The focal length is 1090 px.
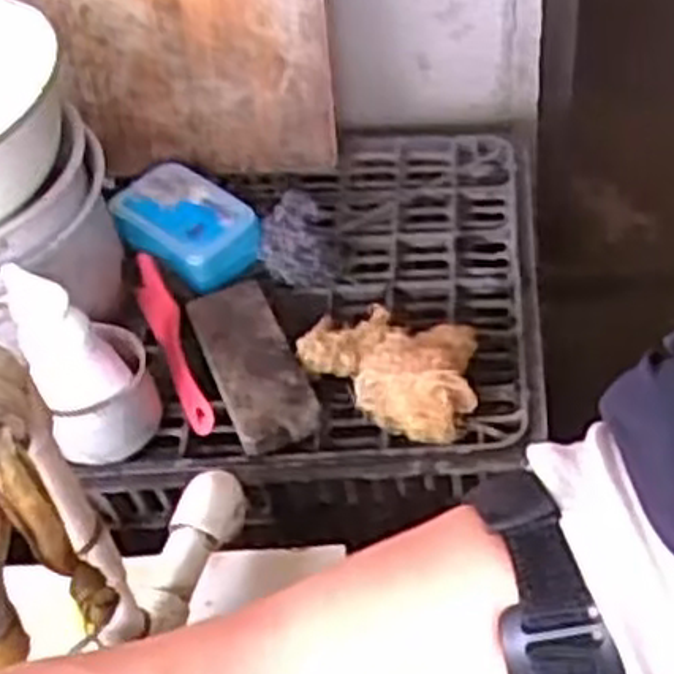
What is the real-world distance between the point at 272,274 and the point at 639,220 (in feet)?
2.044

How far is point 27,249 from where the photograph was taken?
2.434 feet

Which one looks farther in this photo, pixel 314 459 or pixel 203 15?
pixel 203 15

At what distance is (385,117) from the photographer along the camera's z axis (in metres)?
1.076

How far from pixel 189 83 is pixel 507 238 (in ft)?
0.937

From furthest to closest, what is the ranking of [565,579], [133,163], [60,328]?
[133,163]
[60,328]
[565,579]

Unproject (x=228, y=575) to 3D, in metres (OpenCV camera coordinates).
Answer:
(-0.067, 0.149, 0.681)

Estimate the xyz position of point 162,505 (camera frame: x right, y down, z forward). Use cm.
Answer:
(-12.1, 11.9, 77.5)

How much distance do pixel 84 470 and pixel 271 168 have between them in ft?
1.085

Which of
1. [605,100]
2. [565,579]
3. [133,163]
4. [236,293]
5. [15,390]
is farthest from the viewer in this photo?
[605,100]

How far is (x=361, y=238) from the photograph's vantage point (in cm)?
89.4

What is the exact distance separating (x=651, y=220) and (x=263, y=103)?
0.579 meters

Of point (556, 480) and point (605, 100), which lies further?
point (605, 100)

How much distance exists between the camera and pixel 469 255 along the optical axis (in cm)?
87.0

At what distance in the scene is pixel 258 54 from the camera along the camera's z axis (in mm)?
900

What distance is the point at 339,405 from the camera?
2.515 ft

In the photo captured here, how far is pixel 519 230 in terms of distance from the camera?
887mm

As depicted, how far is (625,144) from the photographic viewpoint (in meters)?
1.429

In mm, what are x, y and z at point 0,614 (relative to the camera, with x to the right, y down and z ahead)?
(-108, 91, 362)

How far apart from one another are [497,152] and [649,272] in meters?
0.333

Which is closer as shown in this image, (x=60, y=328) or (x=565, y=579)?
(x=565, y=579)

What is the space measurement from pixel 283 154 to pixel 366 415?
0.962 ft

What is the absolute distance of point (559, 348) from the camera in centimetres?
124.6
